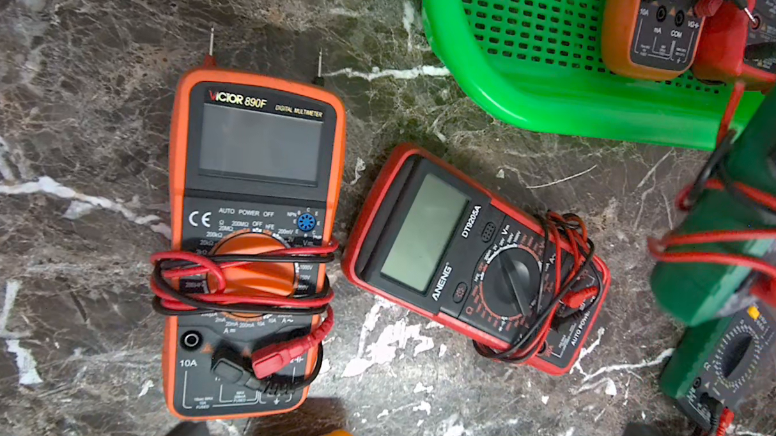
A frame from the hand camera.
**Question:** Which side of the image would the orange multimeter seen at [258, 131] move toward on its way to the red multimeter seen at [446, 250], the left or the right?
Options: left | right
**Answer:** right

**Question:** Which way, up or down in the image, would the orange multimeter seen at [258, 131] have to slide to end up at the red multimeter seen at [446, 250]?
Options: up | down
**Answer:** down

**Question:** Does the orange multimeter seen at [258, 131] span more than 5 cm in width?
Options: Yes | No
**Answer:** Yes

